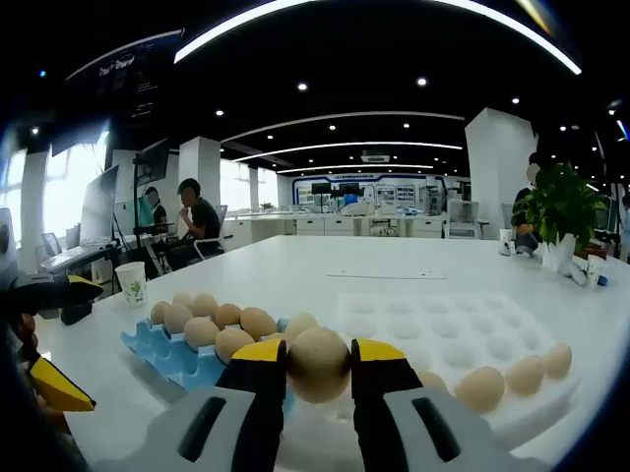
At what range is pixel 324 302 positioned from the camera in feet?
1.162

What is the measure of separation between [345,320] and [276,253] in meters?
0.546

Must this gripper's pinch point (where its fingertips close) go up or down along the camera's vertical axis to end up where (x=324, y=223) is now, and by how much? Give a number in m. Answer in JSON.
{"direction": "up", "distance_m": 0.321}

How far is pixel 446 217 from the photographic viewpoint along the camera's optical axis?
2478mm

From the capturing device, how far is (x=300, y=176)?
6.184 metres

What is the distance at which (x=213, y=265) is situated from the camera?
1.964 feet

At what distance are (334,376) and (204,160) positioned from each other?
15.261 feet

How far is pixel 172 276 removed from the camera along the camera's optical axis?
472mm

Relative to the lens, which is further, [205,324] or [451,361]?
[205,324]

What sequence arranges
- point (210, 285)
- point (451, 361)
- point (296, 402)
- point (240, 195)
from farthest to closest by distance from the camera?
point (240, 195), point (210, 285), point (451, 361), point (296, 402)

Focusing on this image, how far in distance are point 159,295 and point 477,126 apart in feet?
13.913

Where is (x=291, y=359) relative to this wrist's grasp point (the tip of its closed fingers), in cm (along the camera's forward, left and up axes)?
(-2.8, 2.6, -0.8)

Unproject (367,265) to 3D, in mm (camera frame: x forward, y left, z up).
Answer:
(553, -133, -61)

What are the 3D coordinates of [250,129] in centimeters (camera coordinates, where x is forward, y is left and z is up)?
(394.1, 151.8, 255.3)

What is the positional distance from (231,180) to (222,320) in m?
6.267

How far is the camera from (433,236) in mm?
2378

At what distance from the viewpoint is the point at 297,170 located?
6077 mm

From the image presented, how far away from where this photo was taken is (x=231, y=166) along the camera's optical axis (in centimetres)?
557.5

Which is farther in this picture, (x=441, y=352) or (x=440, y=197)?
(x=440, y=197)

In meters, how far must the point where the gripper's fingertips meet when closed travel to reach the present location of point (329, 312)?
0.200

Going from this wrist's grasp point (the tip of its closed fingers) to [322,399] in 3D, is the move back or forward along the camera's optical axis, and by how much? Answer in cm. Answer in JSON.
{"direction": "back", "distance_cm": 3.6}

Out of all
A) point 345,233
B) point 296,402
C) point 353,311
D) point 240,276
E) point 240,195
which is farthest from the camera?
point 240,195

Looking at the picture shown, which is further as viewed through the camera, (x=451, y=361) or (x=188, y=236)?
(x=188, y=236)

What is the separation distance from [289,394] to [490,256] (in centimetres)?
76.7

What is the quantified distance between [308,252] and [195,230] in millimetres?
1499

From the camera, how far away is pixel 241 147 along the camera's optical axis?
507.0cm

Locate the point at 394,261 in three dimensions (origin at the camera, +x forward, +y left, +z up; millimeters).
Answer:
(583, -222, -51)
